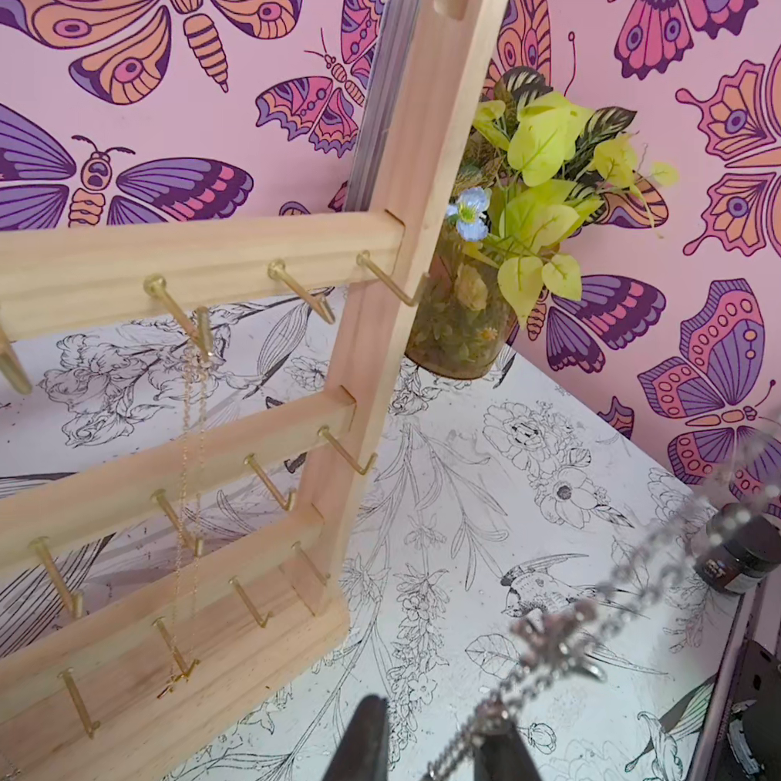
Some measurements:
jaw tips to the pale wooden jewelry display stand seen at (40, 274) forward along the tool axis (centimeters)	7.2
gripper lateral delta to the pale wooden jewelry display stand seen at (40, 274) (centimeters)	left by 10.0
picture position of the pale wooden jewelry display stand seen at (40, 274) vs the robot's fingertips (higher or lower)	higher
